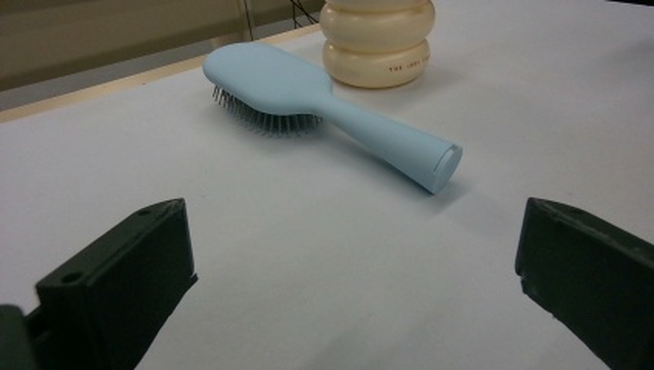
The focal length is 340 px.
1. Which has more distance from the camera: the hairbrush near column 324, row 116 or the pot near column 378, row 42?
the pot
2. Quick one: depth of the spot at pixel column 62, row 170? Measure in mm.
241 mm
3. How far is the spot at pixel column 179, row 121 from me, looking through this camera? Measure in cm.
29 cm
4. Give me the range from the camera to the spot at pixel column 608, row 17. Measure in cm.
45 cm
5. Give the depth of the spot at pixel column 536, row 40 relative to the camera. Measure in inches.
16 in
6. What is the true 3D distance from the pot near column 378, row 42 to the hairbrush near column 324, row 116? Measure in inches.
4 in
